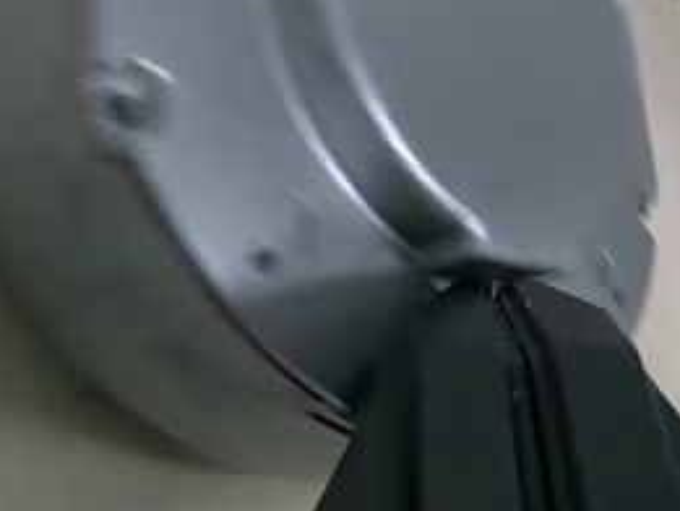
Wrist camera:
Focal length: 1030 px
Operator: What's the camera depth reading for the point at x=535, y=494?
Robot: Around 2.6 in
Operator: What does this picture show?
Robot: It shows a blurry close-up of black gripper fingers at a rounded, silvery-grey object with a curved groove in its face.
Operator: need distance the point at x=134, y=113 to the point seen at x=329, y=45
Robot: Around 0.8 in
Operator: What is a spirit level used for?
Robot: It is used to check whether a surface is perfectly horizontal or vertical.
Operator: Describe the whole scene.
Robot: A rounded, silvery-grey object with a curved groove and small bumps on its face fills much of the view. Black gripper fingers reach up from the bottom right and meet near the end of the groove. The background is a plain, pale beige surface, and the picture is somewhat blurry.
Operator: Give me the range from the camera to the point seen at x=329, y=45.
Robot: Around 3.7 in
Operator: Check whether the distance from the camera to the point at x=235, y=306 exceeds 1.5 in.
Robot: Yes
